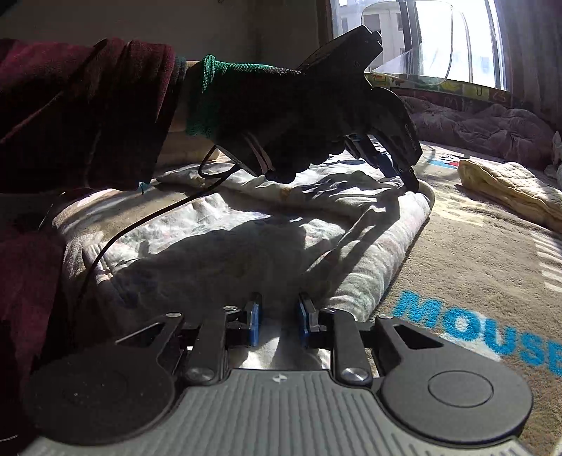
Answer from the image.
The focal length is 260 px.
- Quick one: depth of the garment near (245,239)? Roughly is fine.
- 0.21m from the camera.
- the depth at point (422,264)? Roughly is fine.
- It's 0.20m away.
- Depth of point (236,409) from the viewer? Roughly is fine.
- It's about 0.05m away.
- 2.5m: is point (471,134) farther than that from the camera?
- No
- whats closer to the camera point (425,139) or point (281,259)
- The nearer one is point (281,259).
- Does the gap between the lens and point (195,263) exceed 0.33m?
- No
